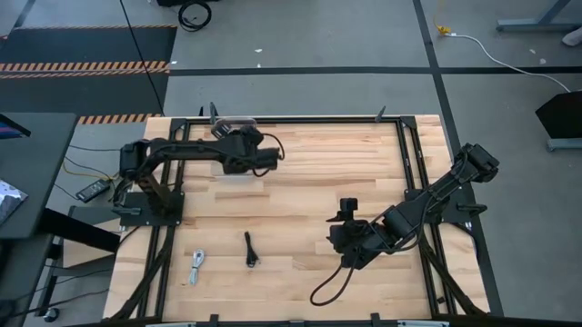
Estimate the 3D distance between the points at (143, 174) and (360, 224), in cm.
54.4
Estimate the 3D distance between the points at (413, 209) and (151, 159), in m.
0.598
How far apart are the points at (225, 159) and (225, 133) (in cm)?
15.5
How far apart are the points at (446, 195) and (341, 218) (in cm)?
26.3
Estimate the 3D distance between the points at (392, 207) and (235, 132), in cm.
50.2
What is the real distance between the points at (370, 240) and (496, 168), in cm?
33.9
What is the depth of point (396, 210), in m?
0.638
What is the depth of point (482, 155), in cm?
66.8
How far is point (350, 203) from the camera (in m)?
0.766
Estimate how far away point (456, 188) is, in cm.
62.2
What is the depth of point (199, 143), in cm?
70.6
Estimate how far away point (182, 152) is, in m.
0.679
